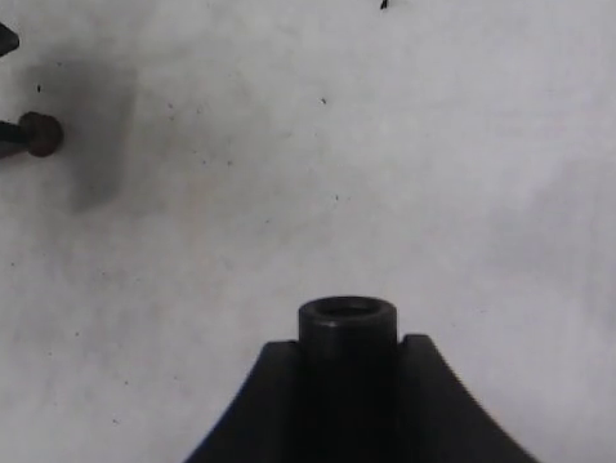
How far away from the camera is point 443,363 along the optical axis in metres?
0.105

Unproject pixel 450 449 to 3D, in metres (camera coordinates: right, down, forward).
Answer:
(0.018, 0.027, 0.081)

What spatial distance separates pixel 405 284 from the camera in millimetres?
240

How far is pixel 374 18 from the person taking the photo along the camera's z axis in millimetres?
249

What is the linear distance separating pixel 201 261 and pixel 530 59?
0.500 feet

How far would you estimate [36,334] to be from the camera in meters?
0.286

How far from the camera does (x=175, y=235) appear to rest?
26.9 centimetres

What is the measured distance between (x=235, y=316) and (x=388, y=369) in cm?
15.9

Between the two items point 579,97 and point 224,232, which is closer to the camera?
point 579,97

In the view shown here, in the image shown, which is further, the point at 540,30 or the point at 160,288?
the point at 160,288

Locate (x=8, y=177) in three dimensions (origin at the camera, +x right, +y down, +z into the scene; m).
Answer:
(-0.135, -0.025, 0.295)

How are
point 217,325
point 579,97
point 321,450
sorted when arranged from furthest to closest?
1. point 217,325
2. point 579,97
3. point 321,450

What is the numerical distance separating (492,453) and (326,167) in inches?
7.09

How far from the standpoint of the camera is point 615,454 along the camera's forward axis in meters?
0.215

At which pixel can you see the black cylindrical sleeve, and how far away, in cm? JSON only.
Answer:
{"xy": [349, 408], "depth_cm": 10.5}

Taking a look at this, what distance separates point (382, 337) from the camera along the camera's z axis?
4.17 inches

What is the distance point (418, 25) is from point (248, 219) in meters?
0.104

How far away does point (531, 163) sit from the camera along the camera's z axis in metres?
0.228
